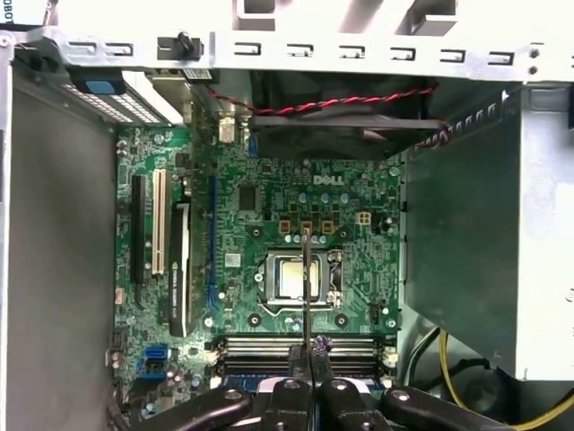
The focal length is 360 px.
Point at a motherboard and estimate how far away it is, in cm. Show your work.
Position in the image: (213, 215)
Endpoints: (117, 267), (397, 271)
Size in pixels = √((397 - 117)² + (271 - 267)²) = 280 px
True size ≈ 24.2 cm
Distance = focal length × true size / size in pixels = 360 × 24.2 / 280 = 31.1 cm
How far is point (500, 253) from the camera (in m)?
0.182
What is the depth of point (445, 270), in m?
0.244
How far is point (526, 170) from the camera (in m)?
0.169
